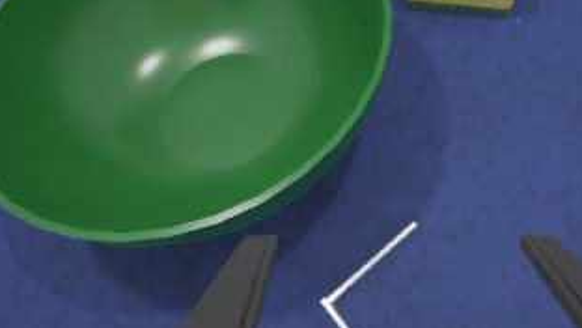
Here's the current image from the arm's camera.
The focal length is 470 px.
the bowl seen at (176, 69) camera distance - 0.287 m
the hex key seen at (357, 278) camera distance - 0.217 m
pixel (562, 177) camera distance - 0.217 m
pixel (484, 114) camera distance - 0.239 m
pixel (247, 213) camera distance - 0.170 m
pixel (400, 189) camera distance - 0.233 m
